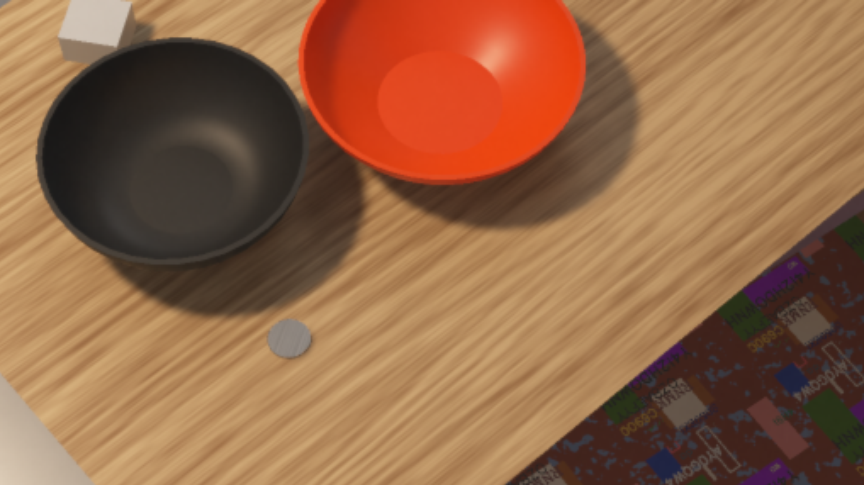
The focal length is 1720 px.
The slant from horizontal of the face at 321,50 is 52 degrees.
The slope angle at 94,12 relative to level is 0 degrees.
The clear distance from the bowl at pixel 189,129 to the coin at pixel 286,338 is 3.9 centimetres.
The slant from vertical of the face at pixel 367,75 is 58 degrees.
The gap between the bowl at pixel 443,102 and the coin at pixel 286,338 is 8.4 centimetres.
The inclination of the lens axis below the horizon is 59 degrees.
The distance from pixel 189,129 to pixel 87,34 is 7.6 centimetres.
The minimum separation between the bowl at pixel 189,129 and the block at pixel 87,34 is 2.5 centimetres.
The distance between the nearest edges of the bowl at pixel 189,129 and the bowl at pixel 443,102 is 0.4 centimetres.
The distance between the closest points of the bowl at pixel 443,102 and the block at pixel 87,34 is 10.1 centimetres.
